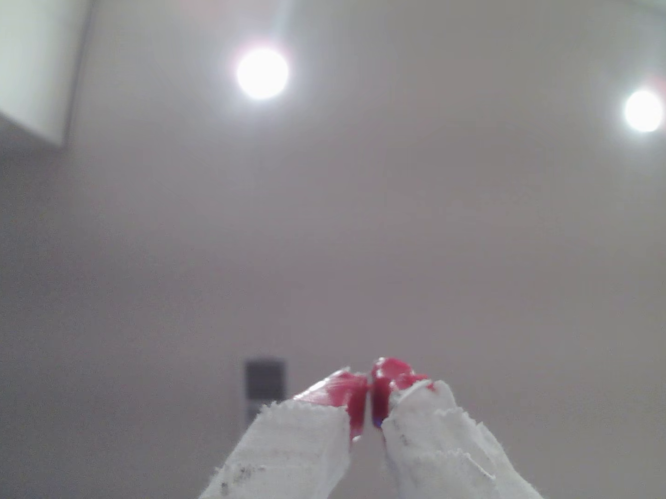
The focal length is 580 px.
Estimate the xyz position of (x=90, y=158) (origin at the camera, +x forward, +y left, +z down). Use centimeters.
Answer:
(97.5, 45.2, -17.3)

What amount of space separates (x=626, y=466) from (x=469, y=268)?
0.523 meters

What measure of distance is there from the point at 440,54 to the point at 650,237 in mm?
519

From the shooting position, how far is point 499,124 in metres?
0.942

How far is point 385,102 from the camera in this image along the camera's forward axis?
0.953 m

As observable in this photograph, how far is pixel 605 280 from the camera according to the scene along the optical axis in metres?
0.916

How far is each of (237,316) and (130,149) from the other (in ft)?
1.194

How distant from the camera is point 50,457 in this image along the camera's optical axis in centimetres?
94.8

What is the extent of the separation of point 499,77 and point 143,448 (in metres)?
0.935

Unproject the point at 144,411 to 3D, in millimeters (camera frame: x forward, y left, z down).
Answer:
(943, 336, 291)

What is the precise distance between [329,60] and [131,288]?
534 mm

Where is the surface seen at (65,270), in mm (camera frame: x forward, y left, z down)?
(965, 497, 37)

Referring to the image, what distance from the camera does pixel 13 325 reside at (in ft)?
3.168

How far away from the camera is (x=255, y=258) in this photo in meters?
0.949

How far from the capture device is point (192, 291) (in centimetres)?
95.1

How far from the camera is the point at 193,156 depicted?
0.965m

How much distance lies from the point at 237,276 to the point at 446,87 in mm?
487

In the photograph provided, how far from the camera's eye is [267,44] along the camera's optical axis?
97.1 centimetres
